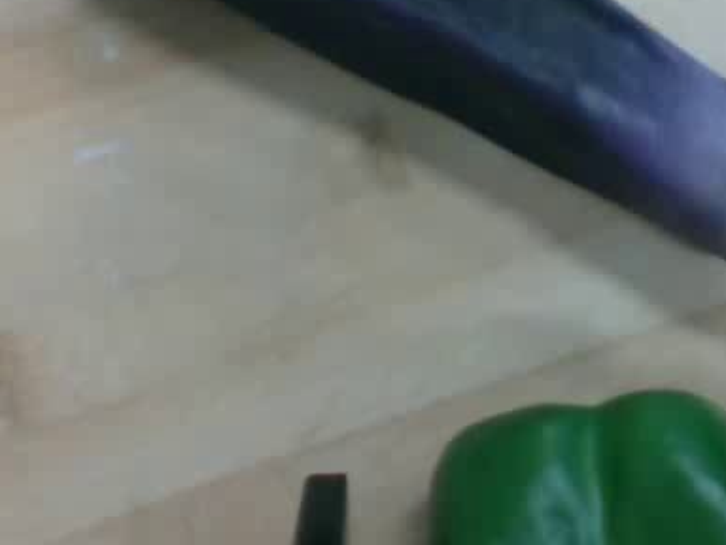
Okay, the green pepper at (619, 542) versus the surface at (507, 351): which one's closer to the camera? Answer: The green pepper at (619, 542).
